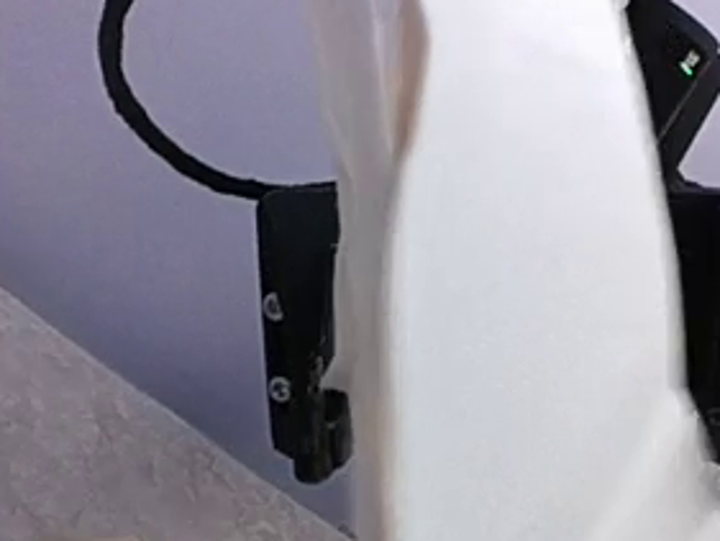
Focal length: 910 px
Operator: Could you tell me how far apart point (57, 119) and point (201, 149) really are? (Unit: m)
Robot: 0.15 m
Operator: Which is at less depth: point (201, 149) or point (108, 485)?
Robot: Looks like point (108, 485).
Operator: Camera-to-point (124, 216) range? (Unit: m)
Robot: Point (124, 216) sits about 0.81 m away.
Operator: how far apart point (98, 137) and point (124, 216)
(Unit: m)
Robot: That's roughly 0.08 m.
